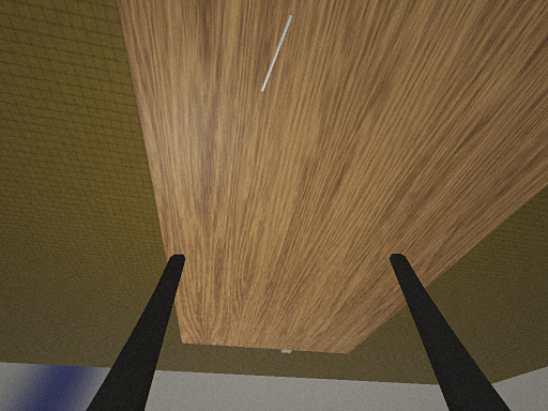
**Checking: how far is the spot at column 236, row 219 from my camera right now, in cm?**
43

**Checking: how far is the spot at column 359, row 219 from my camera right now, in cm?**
43

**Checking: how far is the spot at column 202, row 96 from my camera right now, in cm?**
29

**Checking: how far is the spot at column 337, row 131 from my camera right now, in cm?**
32

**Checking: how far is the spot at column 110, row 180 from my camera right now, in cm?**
131

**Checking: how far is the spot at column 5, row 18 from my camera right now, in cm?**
84

